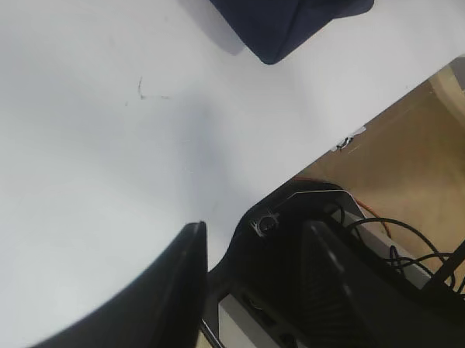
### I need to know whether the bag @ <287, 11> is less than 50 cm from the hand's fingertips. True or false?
true

